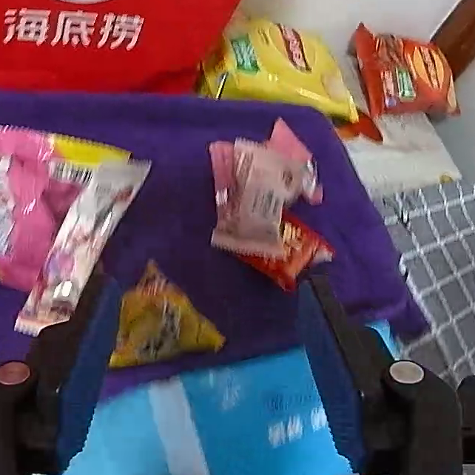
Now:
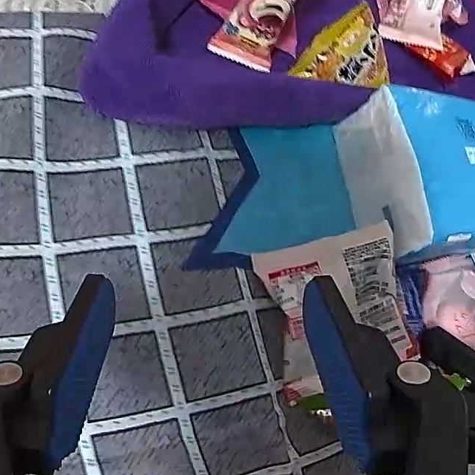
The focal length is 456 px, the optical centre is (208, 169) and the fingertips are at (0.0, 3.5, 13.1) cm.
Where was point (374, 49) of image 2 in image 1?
[174, 322]
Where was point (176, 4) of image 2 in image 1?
out of view
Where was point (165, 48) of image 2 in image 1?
out of view
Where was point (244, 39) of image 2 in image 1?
[44, 321]
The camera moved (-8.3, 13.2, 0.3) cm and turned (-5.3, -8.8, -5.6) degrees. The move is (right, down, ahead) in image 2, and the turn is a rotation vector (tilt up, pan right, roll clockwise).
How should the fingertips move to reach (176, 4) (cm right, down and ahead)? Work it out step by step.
Match in image 1: out of view, so can't triangulate
Estimated depth ≈ 26.1 cm
Right of the camera ≈ -1.9 cm
Down from the camera ≈ -10.0 cm
Offset = (right, down, depth) − fingertips = (-1.9, -10.0, 26.1) − (0.0, 3.5, 13.1) = (-1.9, -13.5, 13.0) cm
Between the fingers? no
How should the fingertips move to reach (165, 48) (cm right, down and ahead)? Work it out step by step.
Match in image 1: out of view, so can't triangulate
Estimated depth ≈ 25.0 cm
Right of the camera ≈ -2.4 cm
Down from the camera ≈ -6.8 cm
Offset = (right, down, depth) − fingertips = (-2.4, -6.8, 25.0) − (0.0, 3.5, 13.1) = (-2.4, -10.3, 11.9) cm
Between the fingers? no
